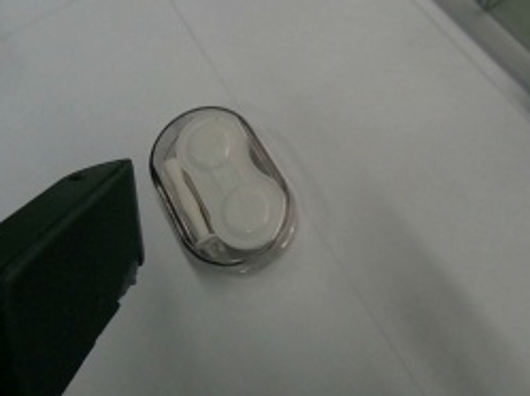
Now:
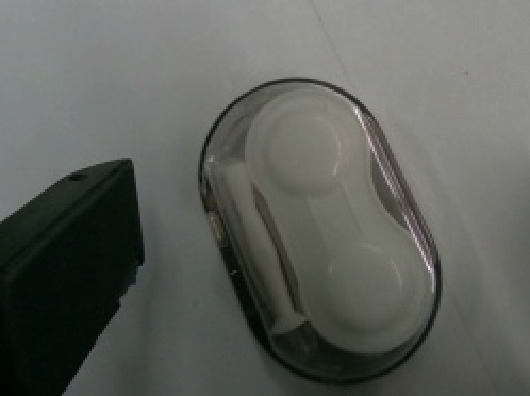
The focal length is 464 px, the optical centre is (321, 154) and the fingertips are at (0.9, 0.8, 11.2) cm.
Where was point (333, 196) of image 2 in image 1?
[227, 167]
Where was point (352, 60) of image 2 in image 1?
[242, 99]
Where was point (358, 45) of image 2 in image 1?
[245, 91]
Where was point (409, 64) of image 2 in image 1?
[276, 97]
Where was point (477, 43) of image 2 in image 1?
[315, 79]
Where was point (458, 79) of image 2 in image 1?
[305, 100]
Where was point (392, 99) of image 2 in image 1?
[267, 117]
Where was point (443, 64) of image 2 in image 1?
[296, 93]
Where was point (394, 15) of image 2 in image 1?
[265, 71]
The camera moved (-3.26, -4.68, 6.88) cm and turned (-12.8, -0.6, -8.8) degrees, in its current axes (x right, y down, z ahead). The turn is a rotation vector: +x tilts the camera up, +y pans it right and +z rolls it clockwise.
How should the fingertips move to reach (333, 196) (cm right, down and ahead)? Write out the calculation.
Same point in image 1: (227, 167)
Lens distortion: small
With the camera's turn undone = (227, 167) rotated by (12.8, 0.6, 8.8) degrees = (237, 48)
Shift in y = 48 − 196 = -148 px
Pixels from centre = 48 − 154 = -106 px
Depth = (focal length × move down − pixels from centre × move ahead) / shift = (464 × (-4.68) − (-106) × 6.88) / (-148) = (-2171.52 − (-729.28)) / (-148) = -1442.24 / (-148) = 9.7 cm
Right of the camera = (x − centre x) × depth / focal length = (333 − 321) × 9.7 / 464 = 0.3 cm
Down from the camera = (y − centre y) × depth / focal length = (196 − 154) × 9.7 / 464 = 0.9 cm
From the fingertips = (right, down, depth) − fingertips = (0.3, 0.9, 9.7) − (0.9, 0.8, 11.2) = (-0.6, 0.1, -1.5) cm
If I closed now, would that point be between the fingertips? yes
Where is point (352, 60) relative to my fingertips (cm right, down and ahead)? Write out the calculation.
Same point in image 1: (242, 99)
Lens distortion: small
With the camera's turn undone = (242, 99) rotated by (12.8, 0.6, 8.8) degrees = (261, -22)
Shift in x = 261 − 352 = -91 px
Pixels from centre = 261 − 321 = -60 px
Depth = (focal length × move right − pixels from centre × move ahead) / shift = (464 × (-3.26) − (-60) × 6.88) / (-91) = (-1512.64 − (-412.8)) / (-91) = -1099.84 / (-91) = 12.1 cm
Right of the camera = (x − centre x) × depth / focal length = (352 − 321) × 12.1 / 464 = 0.8 cm
Down from the camera = (y − centre y) × depth / focal length = (60 − 154) × 12.1 / 464 = -2.5 cm
From the fingertips = (right, down, depth) − fingertips = (0.8, -2.5, 12.1) − (0.9, 0.8, 11.2) = (-0.1, -3.3, 0.9) cm
If I closed now, would that point be between the fingertips? no
